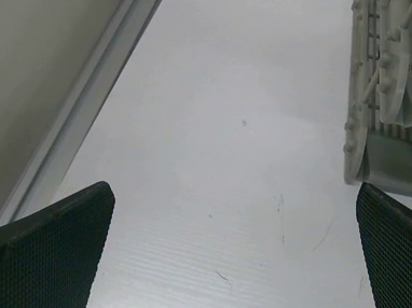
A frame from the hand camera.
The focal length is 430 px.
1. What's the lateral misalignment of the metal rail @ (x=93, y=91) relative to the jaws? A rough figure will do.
left by 18 cm
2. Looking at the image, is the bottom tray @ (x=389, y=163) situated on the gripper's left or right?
right
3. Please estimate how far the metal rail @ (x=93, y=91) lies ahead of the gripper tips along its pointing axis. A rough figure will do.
28 cm
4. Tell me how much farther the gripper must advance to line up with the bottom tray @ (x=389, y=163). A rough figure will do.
19 cm
